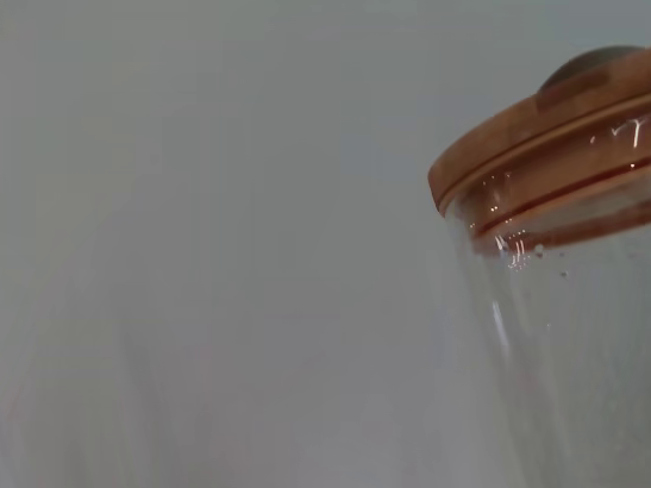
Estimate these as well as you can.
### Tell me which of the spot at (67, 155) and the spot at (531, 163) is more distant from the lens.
The more distant is the spot at (67, 155).

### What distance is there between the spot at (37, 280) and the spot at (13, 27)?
My estimate is 42.9 cm.

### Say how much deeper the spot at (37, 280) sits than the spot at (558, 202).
Looks like 96.5 cm.

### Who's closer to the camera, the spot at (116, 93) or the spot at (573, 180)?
The spot at (573, 180), it seems.

